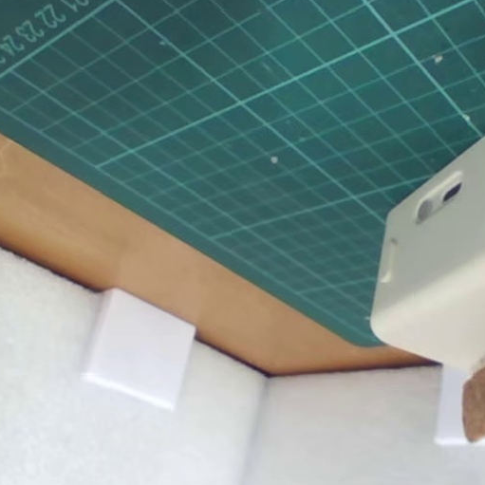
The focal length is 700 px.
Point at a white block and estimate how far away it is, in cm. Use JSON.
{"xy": [139, 346], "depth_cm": 51.4}
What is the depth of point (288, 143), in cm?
29.9
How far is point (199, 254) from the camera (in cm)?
42.4
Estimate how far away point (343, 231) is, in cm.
35.8
